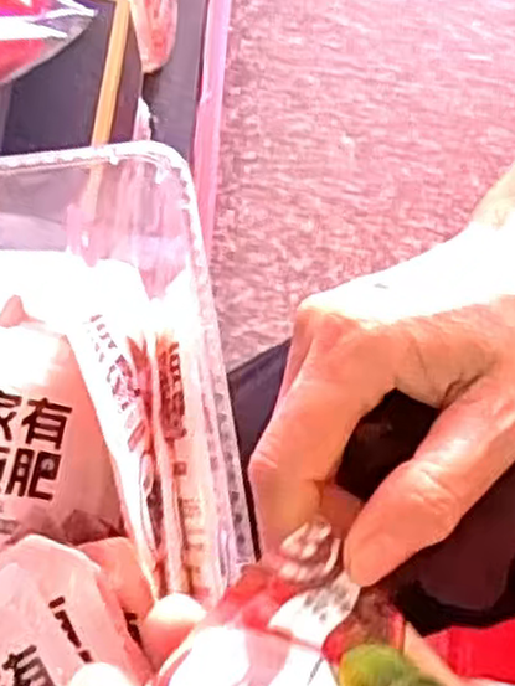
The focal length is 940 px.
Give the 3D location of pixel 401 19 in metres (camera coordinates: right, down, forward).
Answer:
(0.175, -0.394, 1.094)

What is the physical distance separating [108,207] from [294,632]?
0.165 m

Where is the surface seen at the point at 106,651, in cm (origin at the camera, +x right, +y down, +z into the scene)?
(-4.4, 8.9, 29.1)

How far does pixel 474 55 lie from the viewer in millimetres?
1076

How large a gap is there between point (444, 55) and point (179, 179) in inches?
32.86

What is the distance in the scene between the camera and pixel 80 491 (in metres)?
0.347

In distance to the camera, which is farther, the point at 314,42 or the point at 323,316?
the point at 314,42

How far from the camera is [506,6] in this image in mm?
1104

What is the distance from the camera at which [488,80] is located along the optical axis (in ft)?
3.513

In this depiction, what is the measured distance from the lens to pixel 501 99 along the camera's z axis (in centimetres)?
106.7

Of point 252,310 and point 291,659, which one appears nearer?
point 291,659

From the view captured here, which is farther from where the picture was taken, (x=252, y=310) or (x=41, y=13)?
(x=252, y=310)

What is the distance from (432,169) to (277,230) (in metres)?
0.193

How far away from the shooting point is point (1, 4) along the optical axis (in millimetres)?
458

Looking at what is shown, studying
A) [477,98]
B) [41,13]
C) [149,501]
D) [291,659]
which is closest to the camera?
[291,659]

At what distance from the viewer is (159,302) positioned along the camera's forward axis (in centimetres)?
34.0

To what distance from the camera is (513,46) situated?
3.544ft

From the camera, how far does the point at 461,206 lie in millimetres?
1047

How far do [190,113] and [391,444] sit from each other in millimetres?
713

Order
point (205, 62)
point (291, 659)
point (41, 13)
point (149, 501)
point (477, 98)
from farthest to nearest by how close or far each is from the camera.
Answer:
point (477, 98), point (205, 62), point (41, 13), point (149, 501), point (291, 659)

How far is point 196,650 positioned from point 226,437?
85mm

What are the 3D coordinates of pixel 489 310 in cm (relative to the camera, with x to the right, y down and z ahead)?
(6.5, -0.9, 26.1)

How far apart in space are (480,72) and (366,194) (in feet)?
0.685
